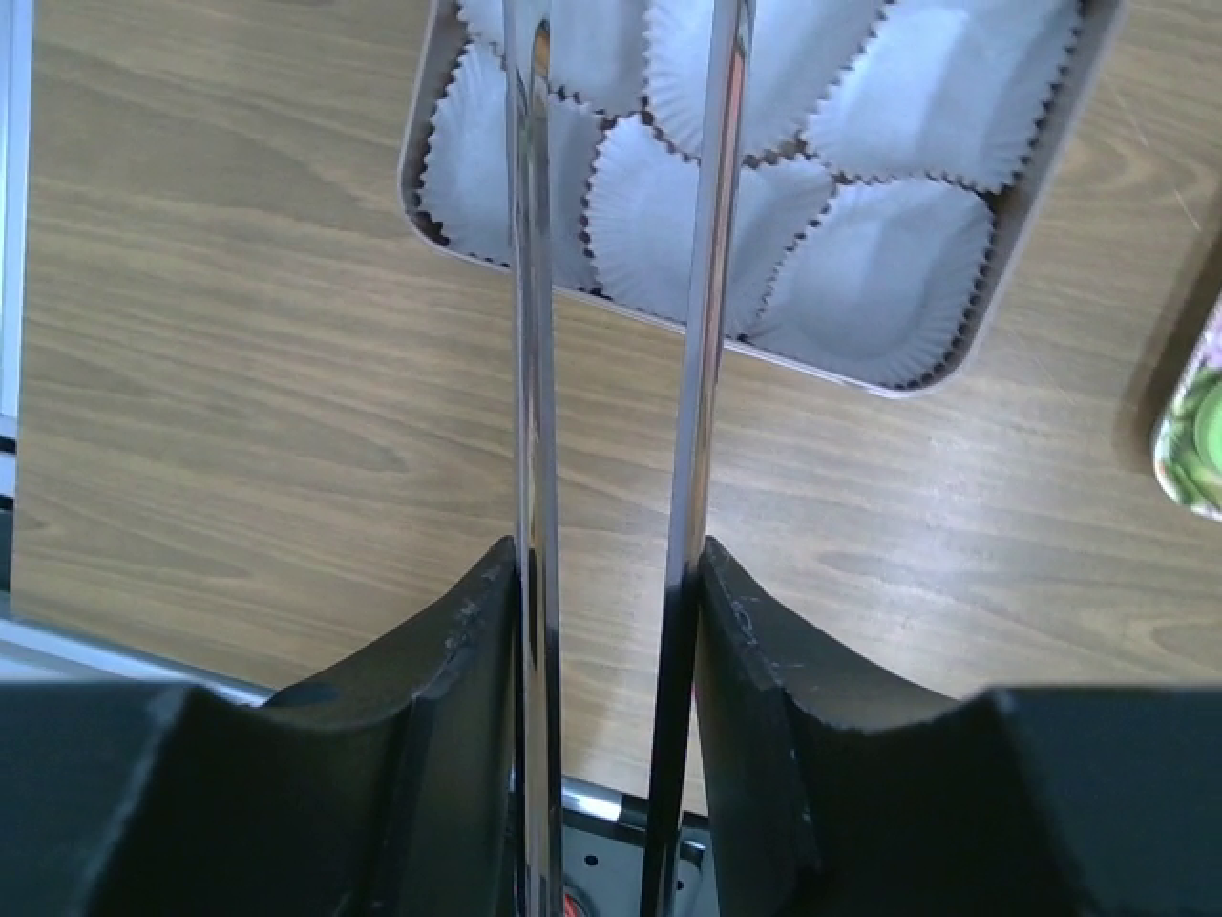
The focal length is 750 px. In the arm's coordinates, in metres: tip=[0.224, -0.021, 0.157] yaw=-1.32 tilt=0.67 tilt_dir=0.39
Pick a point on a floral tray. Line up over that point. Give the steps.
Floral tray: at (1190, 428)
Going straight down, the gripper lands at: (653, 427)
Gap right in the image ~ 0.197 m
Gap up in the image ~ 0.003 m
Image right, in the arm's axes = (cos(yaw), sin(yaw)) = (cos(-1.32), sin(-1.32)) = (0.248, -0.969)
Image up, in the arm's axes = (-sin(yaw), cos(yaw)) = (0.969, 0.248)
Move = gap right * image right + gap up * image up = 0.197 * (0.248, -0.969) + 0.003 * (0.969, 0.248) = (0.052, -0.190) m
New position = tip + move = (0.224, -0.021) + (0.052, -0.190) = (0.276, -0.211) m
Distance to move = sqrt(0.052**2 + (-0.190)**2) = 0.197 m
Lined up already (within 0.02 m)? 0.197 >= 0.02, so no
